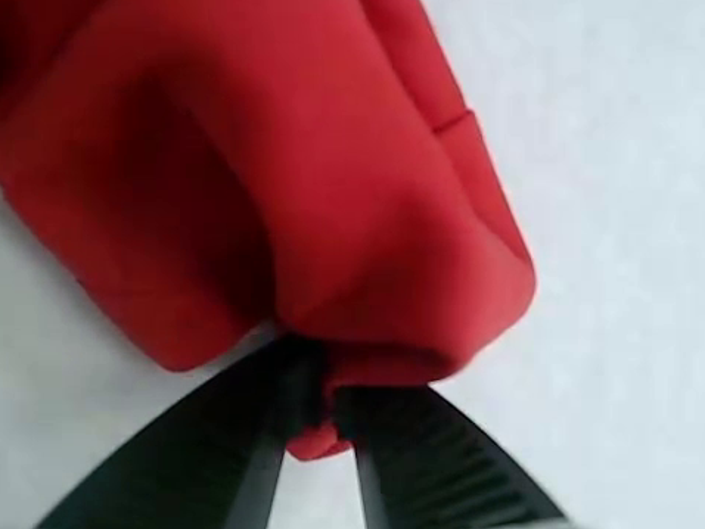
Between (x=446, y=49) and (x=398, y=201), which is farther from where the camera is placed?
(x=446, y=49)

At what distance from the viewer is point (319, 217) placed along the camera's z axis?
9.7 centimetres

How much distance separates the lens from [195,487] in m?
0.09

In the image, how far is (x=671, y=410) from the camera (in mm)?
136

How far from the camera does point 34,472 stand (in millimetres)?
120

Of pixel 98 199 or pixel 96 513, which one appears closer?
pixel 96 513

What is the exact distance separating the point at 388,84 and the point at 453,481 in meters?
0.06

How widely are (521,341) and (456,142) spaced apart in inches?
1.64

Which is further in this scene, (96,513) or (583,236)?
(583,236)

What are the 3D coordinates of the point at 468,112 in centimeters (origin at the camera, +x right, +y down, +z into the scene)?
(2.0, -2.6, 11.4)

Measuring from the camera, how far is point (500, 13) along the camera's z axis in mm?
117

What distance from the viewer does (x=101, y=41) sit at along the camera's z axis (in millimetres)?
92

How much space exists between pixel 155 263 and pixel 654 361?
9.8 cm

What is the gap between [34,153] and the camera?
102 mm

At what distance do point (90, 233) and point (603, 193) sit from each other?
3.63 inches

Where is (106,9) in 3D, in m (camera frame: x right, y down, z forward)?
(-0.033, -0.034, 0.090)

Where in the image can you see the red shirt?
(244, 155)

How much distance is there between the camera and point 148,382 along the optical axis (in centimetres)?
12.0
